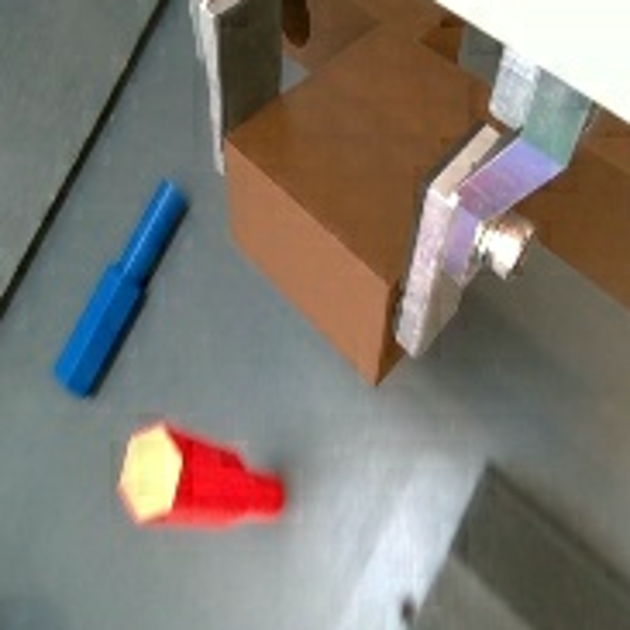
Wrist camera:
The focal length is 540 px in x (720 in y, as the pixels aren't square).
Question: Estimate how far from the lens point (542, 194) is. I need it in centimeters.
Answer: 18.1cm

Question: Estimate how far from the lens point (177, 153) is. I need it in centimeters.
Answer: 31.5cm

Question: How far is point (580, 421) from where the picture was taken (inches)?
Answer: 8.7in

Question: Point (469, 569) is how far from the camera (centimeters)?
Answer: 21.5cm

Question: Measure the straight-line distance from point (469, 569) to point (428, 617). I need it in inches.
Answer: 0.9in

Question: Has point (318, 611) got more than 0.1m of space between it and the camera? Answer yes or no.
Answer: yes

